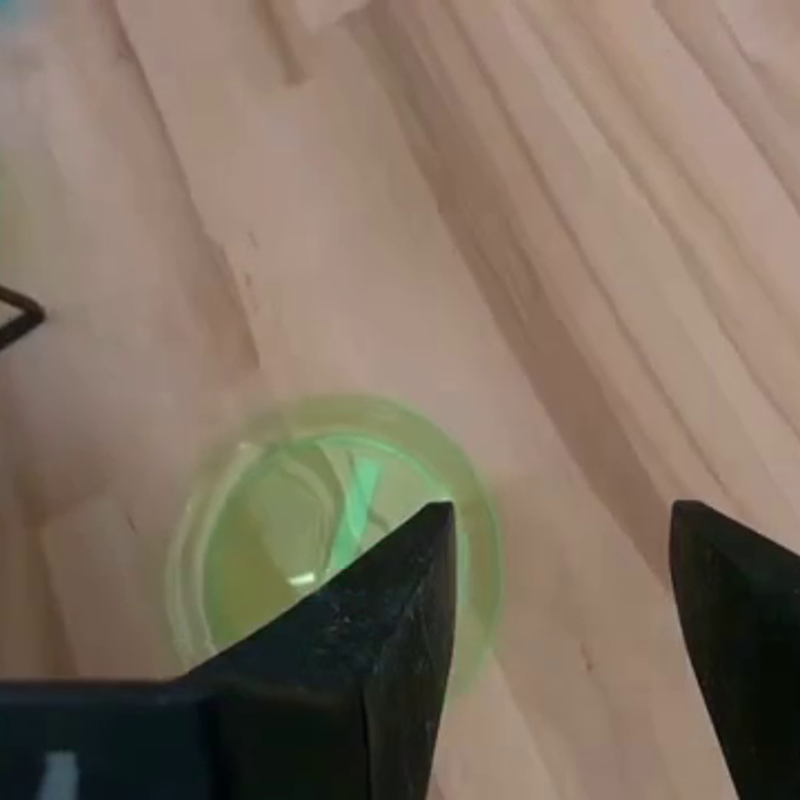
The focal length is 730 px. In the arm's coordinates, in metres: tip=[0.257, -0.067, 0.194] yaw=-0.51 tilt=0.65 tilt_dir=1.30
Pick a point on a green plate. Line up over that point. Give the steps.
Green plate: at (338, 465)
Where the gripper would land: (613, 579)
Error right in the picture ~ -0.123 m
Error up in the picture ~ 0.052 m
Picture right, in the arm's axes = (cos(yaw), sin(yaw)) = (cos(-0.51), sin(-0.51)) = (0.873, -0.488)
Picture up, in the arm's axes = (-sin(yaw), cos(yaw)) = (0.488, 0.873)
Move = error right * picture right + error up * picture up = -0.123 * (0.873, -0.488) + 0.052 * (0.488, 0.873) = (-0.082, 0.105) m
New position = tip + move = (0.257, -0.067) + (-0.082, 0.105) = (0.175, 0.038) m
Distance to move = sqrt((-0.082)**2 + 0.105**2) = 0.133 m
Already lined up (within 0.02 m)? 0.133 >= 0.02, so no
